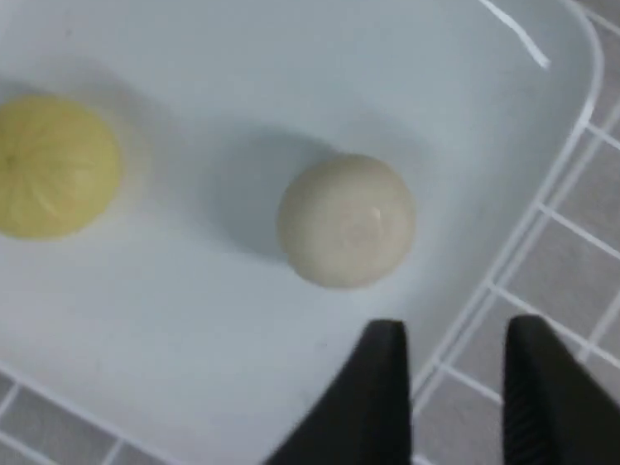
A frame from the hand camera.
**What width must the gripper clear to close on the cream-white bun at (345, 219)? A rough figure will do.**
5 centimeters.

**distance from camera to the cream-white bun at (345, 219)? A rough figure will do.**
26 centimeters.

